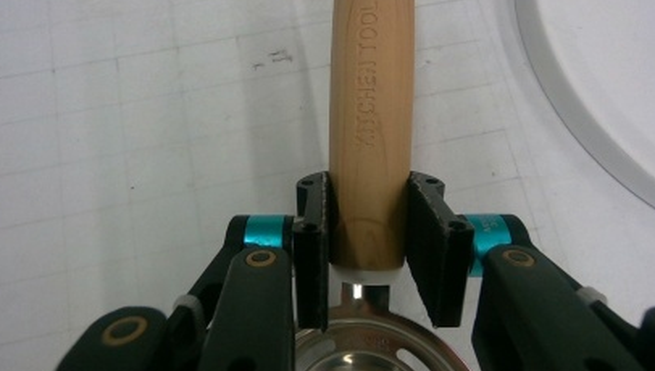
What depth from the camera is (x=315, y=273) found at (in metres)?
0.072

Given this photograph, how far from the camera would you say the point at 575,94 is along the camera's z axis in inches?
4.97

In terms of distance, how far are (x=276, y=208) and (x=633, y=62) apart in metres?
0.140

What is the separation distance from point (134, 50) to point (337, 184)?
0.349 ft

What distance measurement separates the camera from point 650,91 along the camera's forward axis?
12.4 centimetres

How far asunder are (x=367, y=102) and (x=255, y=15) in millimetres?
83

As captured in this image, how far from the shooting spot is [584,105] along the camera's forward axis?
0.125 metres

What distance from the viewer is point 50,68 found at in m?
0.137

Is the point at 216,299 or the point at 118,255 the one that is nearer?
the point at 216,299

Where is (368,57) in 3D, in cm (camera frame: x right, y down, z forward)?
(1.0, -3.1, 8.6)

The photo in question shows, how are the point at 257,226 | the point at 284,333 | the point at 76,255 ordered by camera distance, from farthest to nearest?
the point at 76,255 → the point at 257,226 → the point at 284,333

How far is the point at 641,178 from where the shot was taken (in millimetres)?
122

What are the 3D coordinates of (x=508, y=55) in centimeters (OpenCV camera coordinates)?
(7.3, -5.2, 14.0)

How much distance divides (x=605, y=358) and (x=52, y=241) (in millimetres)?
156

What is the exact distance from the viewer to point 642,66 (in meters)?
0.126

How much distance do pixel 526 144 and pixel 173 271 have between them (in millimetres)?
138

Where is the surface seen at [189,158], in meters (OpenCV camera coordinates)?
(-0.051, -0.010, 0.130)

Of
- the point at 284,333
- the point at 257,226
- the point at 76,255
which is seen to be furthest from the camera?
the point at 76,255

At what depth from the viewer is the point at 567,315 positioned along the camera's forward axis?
0.173 ft

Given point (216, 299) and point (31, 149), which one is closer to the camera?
point (216, 299)

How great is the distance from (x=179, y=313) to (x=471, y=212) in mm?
103

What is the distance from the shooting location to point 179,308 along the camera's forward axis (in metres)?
0.062

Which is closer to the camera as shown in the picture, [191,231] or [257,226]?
[257,226]
